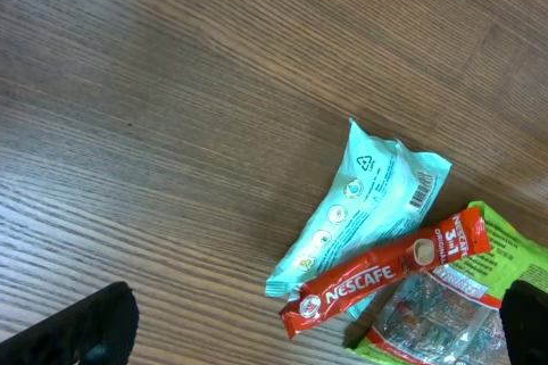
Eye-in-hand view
From the wrist camera's view, which side of the barcode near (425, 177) faces toward the gripper: right or left?
Left
To move the barcode toward the frame edge it is already nearest, should the wrist yaw right or left?
Left
